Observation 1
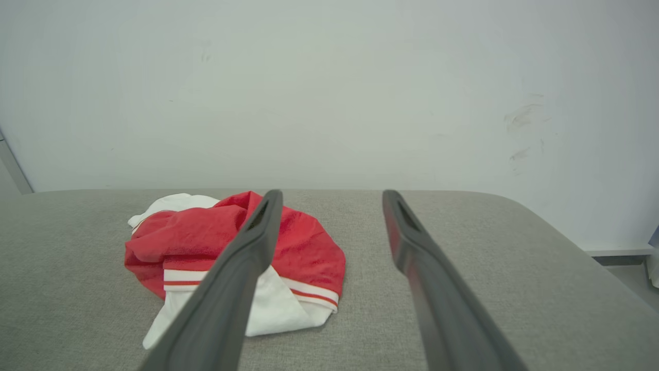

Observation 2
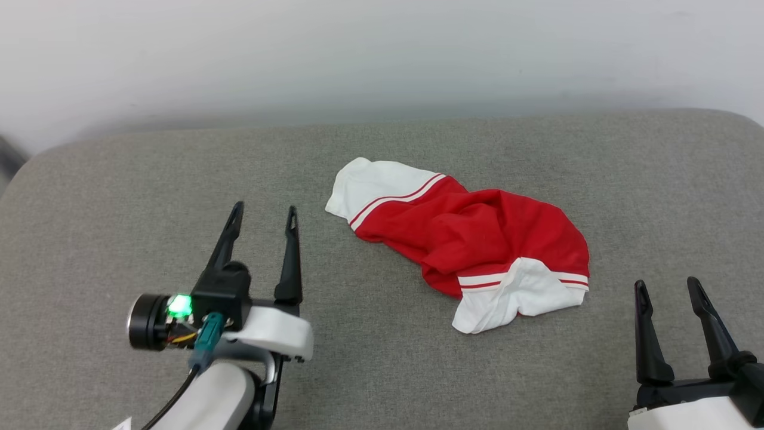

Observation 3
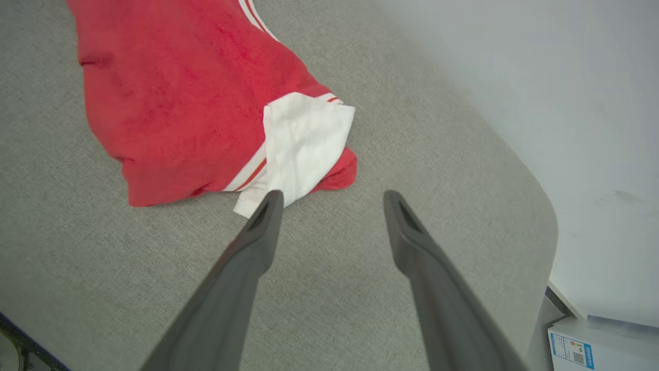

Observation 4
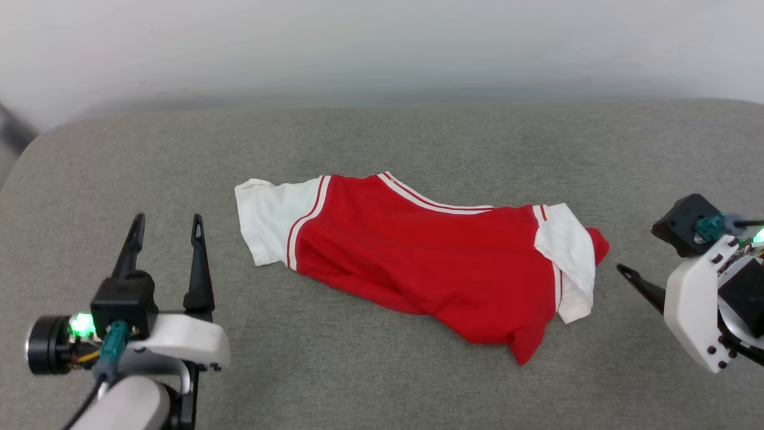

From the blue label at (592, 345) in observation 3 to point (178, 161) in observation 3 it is 43.4 inches.
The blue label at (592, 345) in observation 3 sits 26.2 inches from the camera.
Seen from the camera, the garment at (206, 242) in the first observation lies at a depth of 9.3 inches.
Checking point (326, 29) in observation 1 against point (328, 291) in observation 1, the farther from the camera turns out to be point (326, 29) in observation 1.
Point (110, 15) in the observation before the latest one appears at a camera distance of 6.7 inches.
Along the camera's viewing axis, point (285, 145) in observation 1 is 24.8 inches out.
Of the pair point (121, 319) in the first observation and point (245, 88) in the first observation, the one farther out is point (245, 88) in the first observation.
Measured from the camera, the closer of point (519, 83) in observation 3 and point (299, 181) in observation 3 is point (299, 181) in observation 3.
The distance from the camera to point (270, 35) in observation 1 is 21.1 inches.
